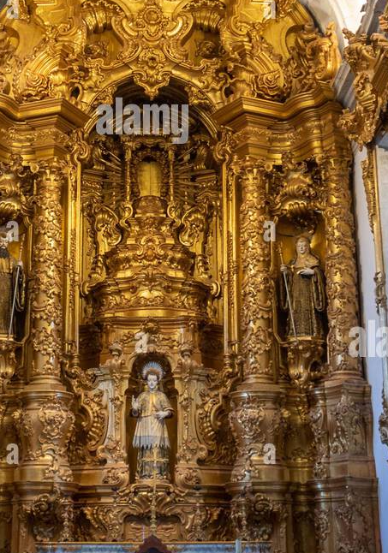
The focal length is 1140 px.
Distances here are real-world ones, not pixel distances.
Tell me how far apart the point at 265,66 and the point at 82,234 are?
4.87 metres

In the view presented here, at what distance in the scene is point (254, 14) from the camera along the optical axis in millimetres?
22293

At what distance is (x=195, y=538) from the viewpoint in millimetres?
20331

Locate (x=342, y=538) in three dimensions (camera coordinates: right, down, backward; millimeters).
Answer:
(2410, 4247, -19312)

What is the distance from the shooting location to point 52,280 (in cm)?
2110

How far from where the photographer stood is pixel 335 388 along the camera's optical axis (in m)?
20.1

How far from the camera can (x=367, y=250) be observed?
20.2 metres

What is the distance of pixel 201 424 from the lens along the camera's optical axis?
21.2 meters

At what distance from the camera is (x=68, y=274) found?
851 inches

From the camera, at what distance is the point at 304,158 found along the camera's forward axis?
21.8 metres

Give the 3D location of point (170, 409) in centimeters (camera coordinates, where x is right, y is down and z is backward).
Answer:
(-43, 240, -2107)

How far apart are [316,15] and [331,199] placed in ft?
13.0

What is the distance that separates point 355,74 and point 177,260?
5.08m

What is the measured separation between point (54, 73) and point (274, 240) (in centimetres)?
536

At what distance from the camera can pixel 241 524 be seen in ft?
65.5

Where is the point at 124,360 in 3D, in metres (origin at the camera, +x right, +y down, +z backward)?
(-1.28, 1.54, -21.26)

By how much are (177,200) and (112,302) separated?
2.65m

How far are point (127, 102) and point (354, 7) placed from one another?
5.10m
